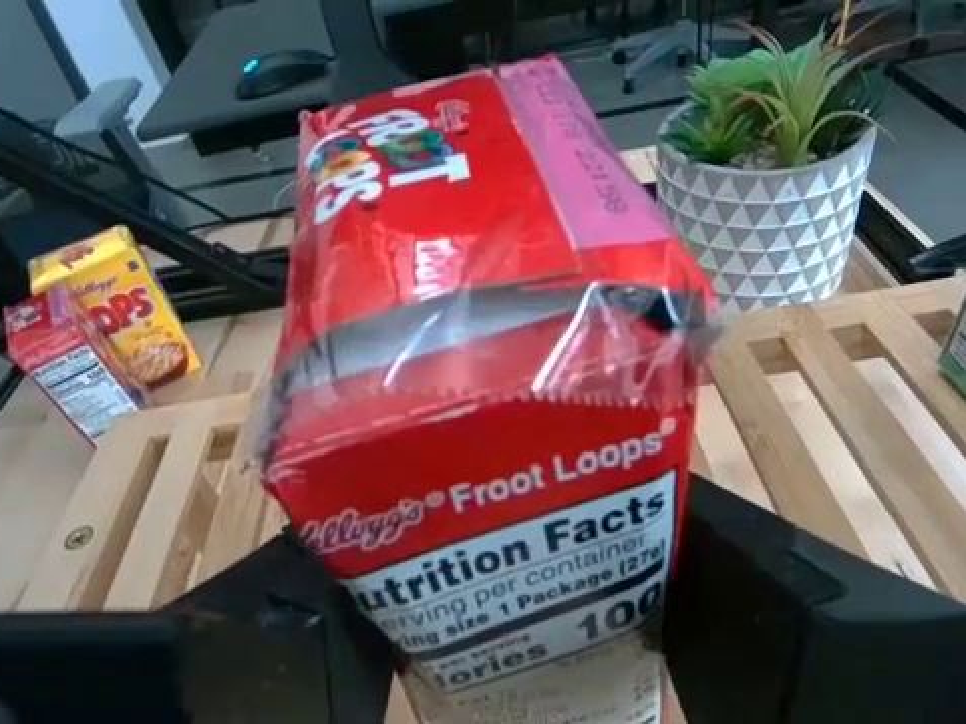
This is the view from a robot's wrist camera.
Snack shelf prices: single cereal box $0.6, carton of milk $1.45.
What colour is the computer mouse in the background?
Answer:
Black
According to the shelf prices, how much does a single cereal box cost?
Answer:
A single cereal box costs $0.6.
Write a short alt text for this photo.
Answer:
Gripper holding a small cereal box
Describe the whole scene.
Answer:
A black gripper holds a small red Froot Loops box wrapped in clear plastic above a slatted wooden surface. Two more small cereal boxes sit to the left, and a potted plant in a patterned pot stands at the back right. Behind them is what looks like an office, with a mouse on a dark surface.
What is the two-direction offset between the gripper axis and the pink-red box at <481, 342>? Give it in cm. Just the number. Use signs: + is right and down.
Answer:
-0.9, -3.7
